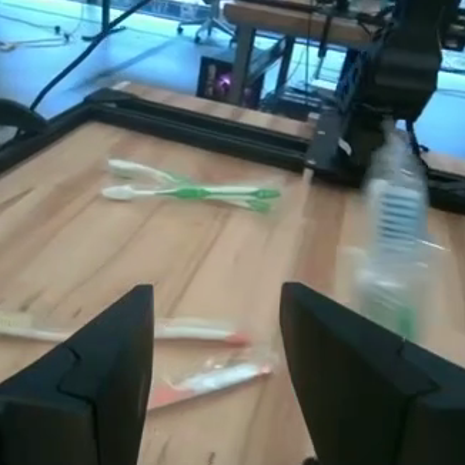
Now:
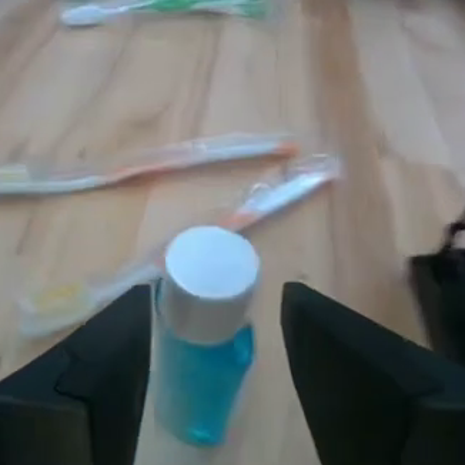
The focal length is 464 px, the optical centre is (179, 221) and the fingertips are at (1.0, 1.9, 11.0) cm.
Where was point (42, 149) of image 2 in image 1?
[50, 301]
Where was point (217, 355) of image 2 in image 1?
out of view
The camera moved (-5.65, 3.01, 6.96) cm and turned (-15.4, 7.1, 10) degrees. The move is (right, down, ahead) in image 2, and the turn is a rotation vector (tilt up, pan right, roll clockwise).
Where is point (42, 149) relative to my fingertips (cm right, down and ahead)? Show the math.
In image 1: (50, 301)
Lens distortion: small
Without the rotation = (50, 301) rotated by (15.4, -7.1, -10) degrees = (-6, 203)
Shift in y = 203 - 149 = 54 px
Pixels from centre = 203 - 221 = -18 px
Depth = (focal length * move down - pixels from centre * move ahead) / shift = (464 * 3.01 - (-18) * 6.96) / 54 = (1396.64 - (-125.28)) / 54 = 1521.92 / 54 = 28.2 cm
Right of the camera = (x - centre x) * depth / focal length = (42 - 179) * 28.2 / 464 = -8.3 cm
Down from the camera = (y - centre y) * depth / focal length = (149 - 221) * 28.2 / 464 = -4.4 cm
Offset = (right, down, depth) - fingertips = (-8.3, -4.4, 28.2) - (1.0, 1.9, 11.0) = (-9.3, -6.3, 17.2) cm
Would closing now pinch that exact spot? no
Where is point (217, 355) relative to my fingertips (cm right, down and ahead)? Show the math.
In image 1: out of view, so can't triangulate
Estimated depth ~ 11.5 cm
Right of the camera = (x - centre x) * depth / focal length = (217 - 179) * 11.5 / 464 = 0.9 cm
Down from the camera = (y - centre y) * depth / focal length = (355 - 221) * 11.5 / 464 = 3.3 cm
Offset = (right, down, depth) - fingertips = (0.9, 3.3, 11.5) - (1.0, 1.9, 11.0) = (-0.1, 1.4, 0.5) cm
Would closing now pinch that exact spot? maybe
